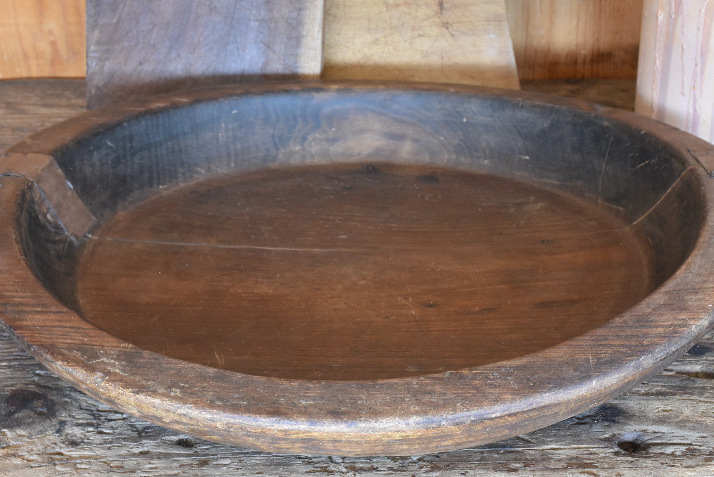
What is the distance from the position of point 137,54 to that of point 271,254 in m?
0.40

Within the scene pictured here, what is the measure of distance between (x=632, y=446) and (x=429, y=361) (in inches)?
6.0

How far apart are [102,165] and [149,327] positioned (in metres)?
0.26

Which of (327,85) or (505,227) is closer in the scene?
(505,227)

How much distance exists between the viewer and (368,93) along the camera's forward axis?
2.98 feet

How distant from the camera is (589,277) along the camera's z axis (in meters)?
0.67

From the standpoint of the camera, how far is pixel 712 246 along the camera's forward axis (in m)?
0.55

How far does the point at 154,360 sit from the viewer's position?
0.44m

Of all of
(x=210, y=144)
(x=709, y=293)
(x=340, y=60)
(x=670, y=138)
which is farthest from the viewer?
(x=340, y=60)

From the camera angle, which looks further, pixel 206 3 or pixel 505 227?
pixel 206 3

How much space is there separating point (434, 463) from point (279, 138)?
49cm

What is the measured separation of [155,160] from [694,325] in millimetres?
595

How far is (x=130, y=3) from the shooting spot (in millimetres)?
950

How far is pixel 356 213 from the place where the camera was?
794mm

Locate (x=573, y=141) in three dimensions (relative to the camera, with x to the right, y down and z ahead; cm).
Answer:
(24, -11, 84)

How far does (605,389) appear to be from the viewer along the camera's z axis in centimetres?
44

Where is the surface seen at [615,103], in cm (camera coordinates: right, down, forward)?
(38, -20, 112)

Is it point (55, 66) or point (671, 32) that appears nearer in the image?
point (671, 32)

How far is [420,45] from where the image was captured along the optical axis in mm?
1041

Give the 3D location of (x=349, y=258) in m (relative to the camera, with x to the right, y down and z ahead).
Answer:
(-0.01, 0.02, 0.71)

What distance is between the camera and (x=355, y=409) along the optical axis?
1.34 ft

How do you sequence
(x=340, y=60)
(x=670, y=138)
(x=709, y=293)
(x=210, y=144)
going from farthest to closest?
(x=340, y=60), (x=210, y=144), (x=670, y=138), (x=709, y=293)

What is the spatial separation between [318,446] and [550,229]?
41 centimetres
